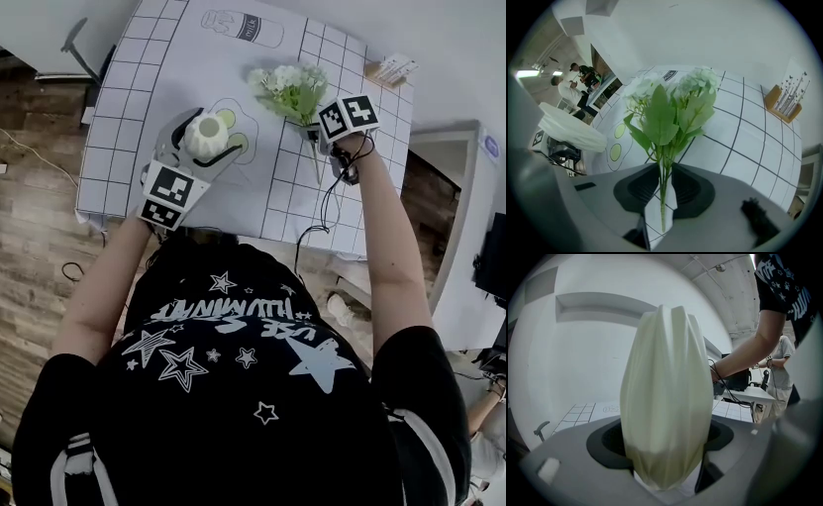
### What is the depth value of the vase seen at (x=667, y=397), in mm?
64 millimetres from the camera.

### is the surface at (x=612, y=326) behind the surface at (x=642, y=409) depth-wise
Yes.

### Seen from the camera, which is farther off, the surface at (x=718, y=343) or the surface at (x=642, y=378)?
It would be the surface at (x=718, y=343).

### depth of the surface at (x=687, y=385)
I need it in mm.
Its depth is about 70 millimetres.

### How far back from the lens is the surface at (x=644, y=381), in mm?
It's 69 millimetres away.

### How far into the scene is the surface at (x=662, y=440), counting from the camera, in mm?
About 62 millimetres.

